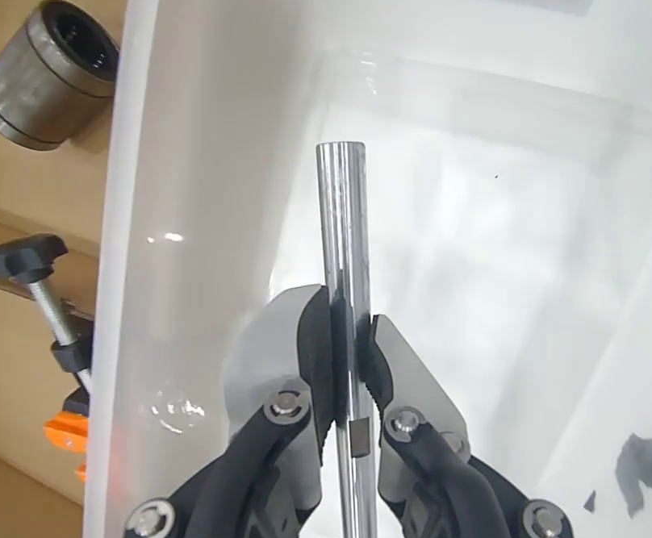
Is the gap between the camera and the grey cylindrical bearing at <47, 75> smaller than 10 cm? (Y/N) N
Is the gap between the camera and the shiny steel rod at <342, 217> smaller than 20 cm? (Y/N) Y
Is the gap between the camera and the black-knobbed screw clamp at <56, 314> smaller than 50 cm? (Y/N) Y
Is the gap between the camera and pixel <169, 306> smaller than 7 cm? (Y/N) N
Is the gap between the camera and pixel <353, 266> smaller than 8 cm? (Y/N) N
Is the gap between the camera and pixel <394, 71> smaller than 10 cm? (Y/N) N
